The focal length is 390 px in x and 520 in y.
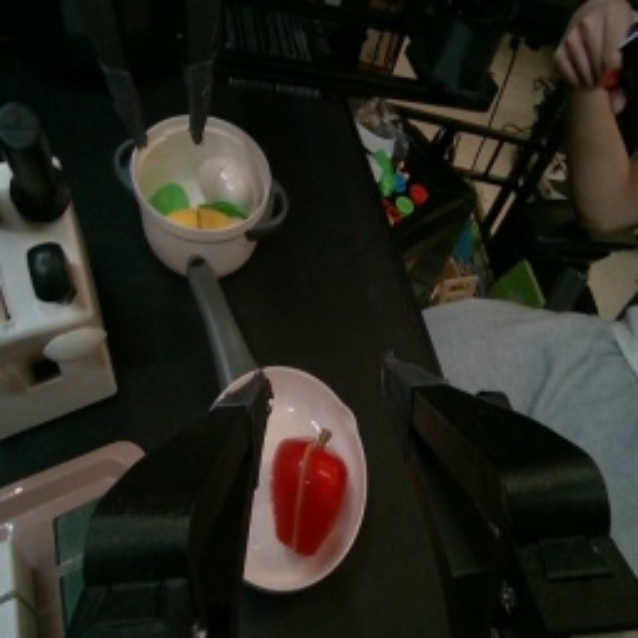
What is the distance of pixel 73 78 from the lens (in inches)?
16.38

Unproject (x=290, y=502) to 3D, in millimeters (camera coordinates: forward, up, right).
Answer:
(235, -82, -18)

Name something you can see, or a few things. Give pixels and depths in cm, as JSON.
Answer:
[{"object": "red pepper", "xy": [305, 492], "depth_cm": 23.2}]

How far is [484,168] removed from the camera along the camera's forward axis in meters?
1.139

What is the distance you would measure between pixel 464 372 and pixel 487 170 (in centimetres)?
75.4

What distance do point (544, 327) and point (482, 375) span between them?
0.102 metres

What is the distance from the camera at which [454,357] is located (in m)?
0.521

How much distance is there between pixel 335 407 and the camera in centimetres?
28.8

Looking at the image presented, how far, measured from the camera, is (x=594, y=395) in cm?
44.1

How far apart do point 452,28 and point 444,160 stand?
0.226 metres

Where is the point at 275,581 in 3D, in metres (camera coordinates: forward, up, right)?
(0.236, -0.118, -0.027)

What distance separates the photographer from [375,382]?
33.8 centimetres

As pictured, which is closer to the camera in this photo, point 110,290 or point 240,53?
point 110,290

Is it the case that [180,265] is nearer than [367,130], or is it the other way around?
[180,265]

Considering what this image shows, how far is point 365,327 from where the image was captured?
1.189 ft

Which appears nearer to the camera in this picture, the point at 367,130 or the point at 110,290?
the point at 110,290

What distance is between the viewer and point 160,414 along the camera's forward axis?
0.282m

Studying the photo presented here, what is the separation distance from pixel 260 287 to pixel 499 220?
3.367ft
